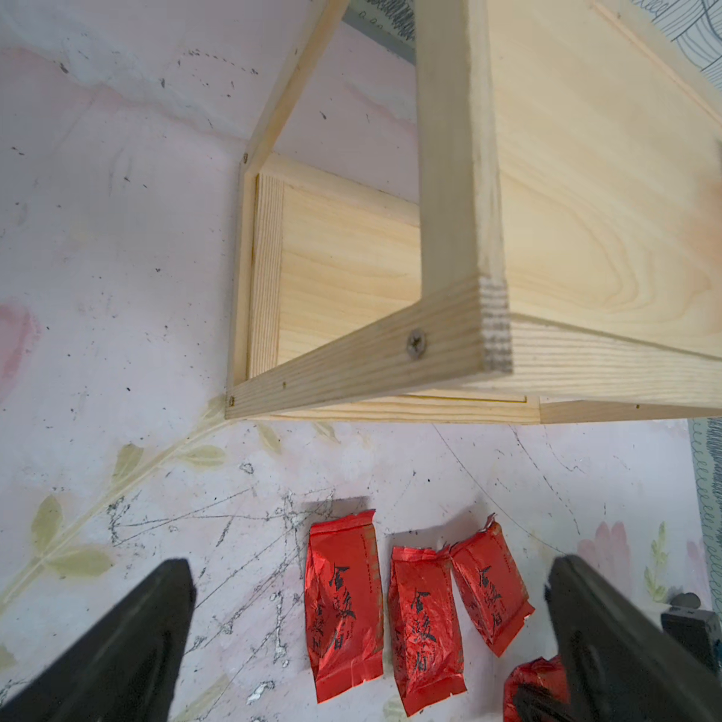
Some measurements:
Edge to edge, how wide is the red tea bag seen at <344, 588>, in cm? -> Approximately 5.3 centimeters.
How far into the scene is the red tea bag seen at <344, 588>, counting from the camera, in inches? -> Approximately 10.7 inches.
